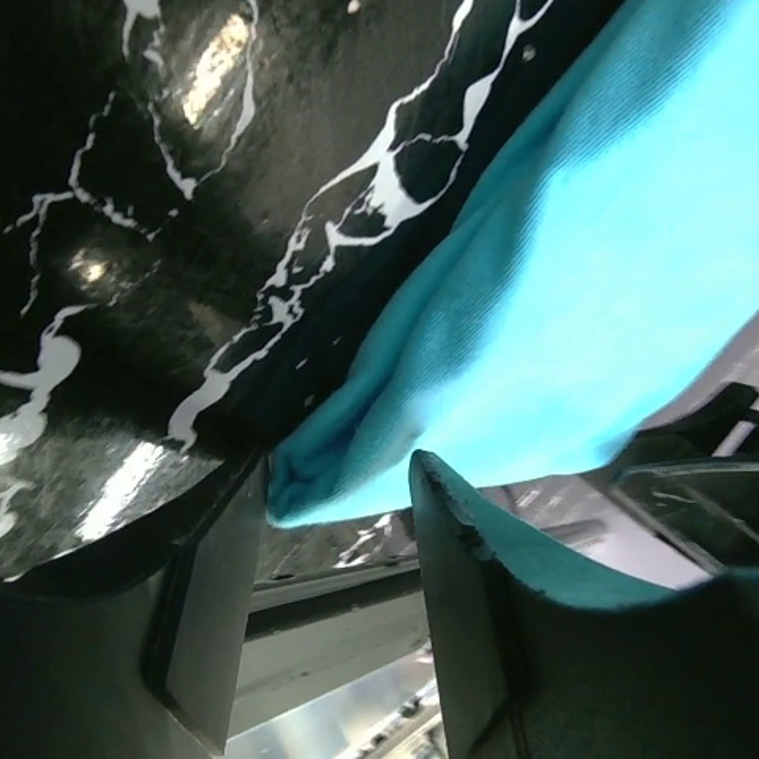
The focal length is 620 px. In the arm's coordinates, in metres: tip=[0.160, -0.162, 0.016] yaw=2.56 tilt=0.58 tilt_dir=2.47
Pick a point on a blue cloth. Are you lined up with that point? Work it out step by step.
Blue cloth: at (671, 185)
Where the gripper would land: (332, 465)
Error right in the image ≈ 0.095 m
Error up in the image ≈ 0.045 m
Image right, in the arm's axes = (cos(yaw), sin(yaw)) = (cos(2.56), sin(2.56)) = (-0.836, 0.549)
Image up, in the arm's axes = (-sin(yaw), cos(yaw)) = (-0.549, -0.836)
Move = error right · image right + error up · image up = 0.095 · (-0.836, 0.549) + 0.045 · (-0.549, -0.836) = (-0.104, 0.015) m
New position = tip + move = (0.160, -0.162) + (-0.104, 0.015) = (0.056, -0.147) m
Length of the move = √((-0.104)² + 0.015²) = 0.105 m
Lined up (within 0.02 m)? 0.105 ≥ 0.02, so no
